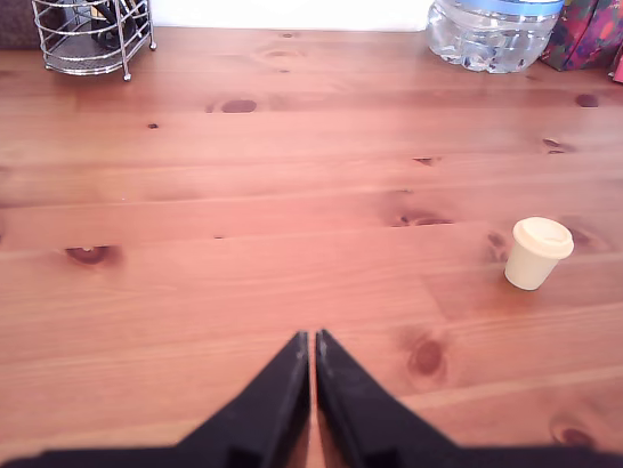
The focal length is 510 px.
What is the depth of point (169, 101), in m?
0.520
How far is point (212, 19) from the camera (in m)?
0.676
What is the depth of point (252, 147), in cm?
46.7
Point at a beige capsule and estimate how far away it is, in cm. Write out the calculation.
Location: (537, 251)
Edge pixels: (506, 277), (558, 223)
Apparent size = sqrt((558 - 506)^2 + (277 - 223)^2) = 75 px
Real size: about 4.9 cm
Distance from the camera = focal length * real size / apparent size = 510 * 4.9 / 75 = 33.3 cm
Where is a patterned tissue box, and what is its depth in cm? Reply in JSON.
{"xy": [605, 13], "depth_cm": 63.0}
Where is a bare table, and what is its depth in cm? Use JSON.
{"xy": [208, 275], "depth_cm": 34.1}
